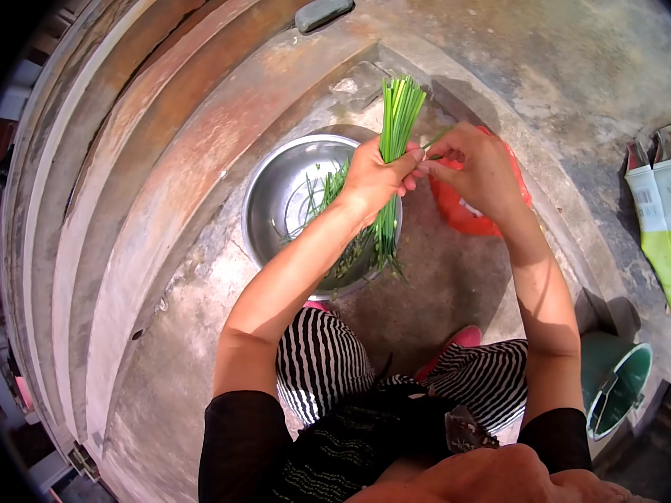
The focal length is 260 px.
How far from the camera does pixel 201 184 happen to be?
0.607m

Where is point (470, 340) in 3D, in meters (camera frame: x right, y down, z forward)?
(0.351, 0.234, 0.586)

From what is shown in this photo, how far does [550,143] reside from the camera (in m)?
0.434

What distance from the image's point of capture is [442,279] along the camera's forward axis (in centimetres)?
62.1

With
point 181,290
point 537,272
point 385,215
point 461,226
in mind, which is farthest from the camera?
point 181,290

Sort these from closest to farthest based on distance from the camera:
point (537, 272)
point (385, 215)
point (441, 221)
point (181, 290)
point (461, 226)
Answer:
point (537, 272)
point (385, 215)
point (461, 226)
point (441, 221)
point (181, 290)

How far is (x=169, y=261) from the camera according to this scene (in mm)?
673

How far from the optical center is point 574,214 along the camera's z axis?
45.6 cm

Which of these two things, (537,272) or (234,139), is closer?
(537,272)

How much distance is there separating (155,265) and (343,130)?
68.0 centimetres

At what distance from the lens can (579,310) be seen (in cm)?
53.0

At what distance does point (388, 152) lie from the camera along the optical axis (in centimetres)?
26.3

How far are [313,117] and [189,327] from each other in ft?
2.551

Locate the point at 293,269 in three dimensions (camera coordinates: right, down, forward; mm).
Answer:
(-45, 18, 274)

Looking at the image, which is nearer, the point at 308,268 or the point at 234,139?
the point at 308,268

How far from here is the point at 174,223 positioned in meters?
0.625

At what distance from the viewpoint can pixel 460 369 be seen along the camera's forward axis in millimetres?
376

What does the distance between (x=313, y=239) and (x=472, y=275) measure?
511 millimetres

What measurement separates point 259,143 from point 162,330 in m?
0.761

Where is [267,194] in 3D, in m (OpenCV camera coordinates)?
(-0.167, -0.139, 0.608)

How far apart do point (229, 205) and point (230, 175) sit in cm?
11.1

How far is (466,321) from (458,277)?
128 millimetres

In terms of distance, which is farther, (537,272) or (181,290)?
(181,290)
